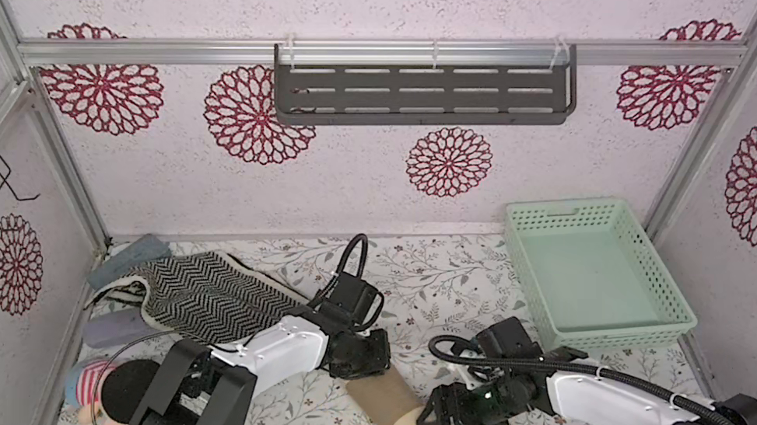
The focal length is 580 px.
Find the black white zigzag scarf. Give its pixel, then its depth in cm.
(198, 297), 106.2 cm
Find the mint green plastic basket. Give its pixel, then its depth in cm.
(593, 277), 117.6 cm
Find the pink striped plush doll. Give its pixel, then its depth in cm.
(85, 380), 93.4 cm
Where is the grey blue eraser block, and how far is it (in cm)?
(148, 249), 118.6 cm
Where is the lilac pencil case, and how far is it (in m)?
(117, 327), 1.069 m
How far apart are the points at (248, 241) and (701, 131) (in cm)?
89.6
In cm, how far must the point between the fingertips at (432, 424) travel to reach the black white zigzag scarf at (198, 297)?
48.0
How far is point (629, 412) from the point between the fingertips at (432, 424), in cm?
38.3
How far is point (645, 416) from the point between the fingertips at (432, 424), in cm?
40.4
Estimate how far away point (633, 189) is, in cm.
119.9
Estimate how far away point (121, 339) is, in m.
1.059
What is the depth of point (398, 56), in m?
0.946
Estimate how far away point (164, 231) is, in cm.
127.3
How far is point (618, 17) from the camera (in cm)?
92.0
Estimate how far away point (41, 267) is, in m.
1.058
